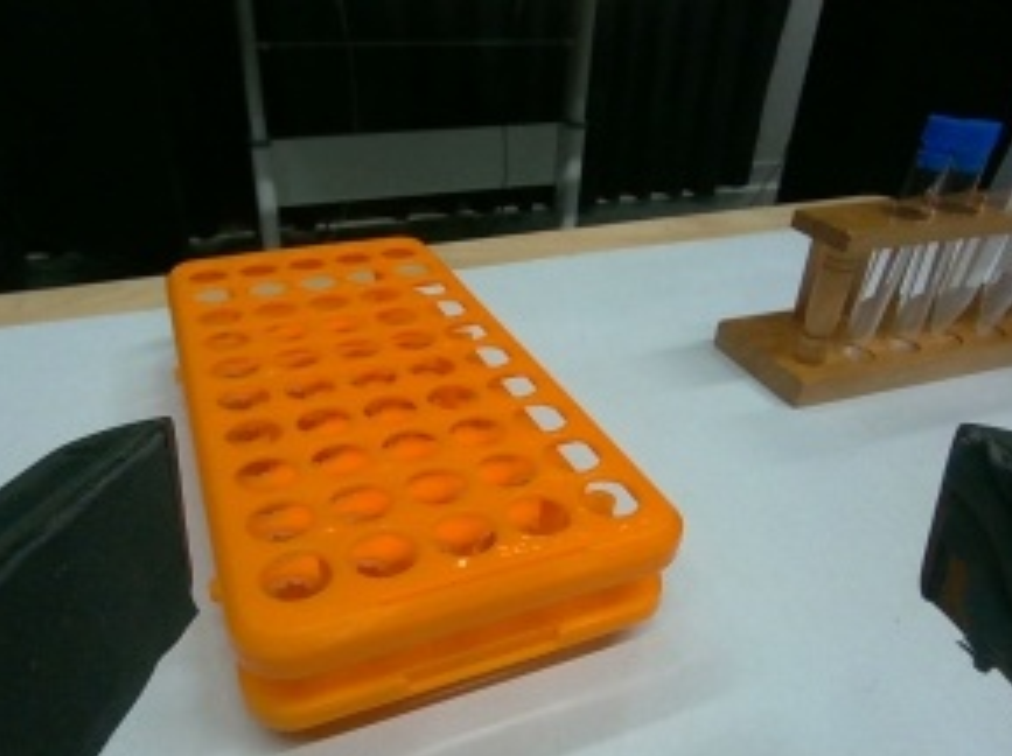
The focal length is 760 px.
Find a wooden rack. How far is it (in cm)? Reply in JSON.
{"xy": [786, 344], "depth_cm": 38.2}
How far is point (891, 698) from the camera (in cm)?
22.5
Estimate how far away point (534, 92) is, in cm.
212.2
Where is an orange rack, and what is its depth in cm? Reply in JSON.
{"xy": [442, 533], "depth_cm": 21.0}
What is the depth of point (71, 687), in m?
0.07
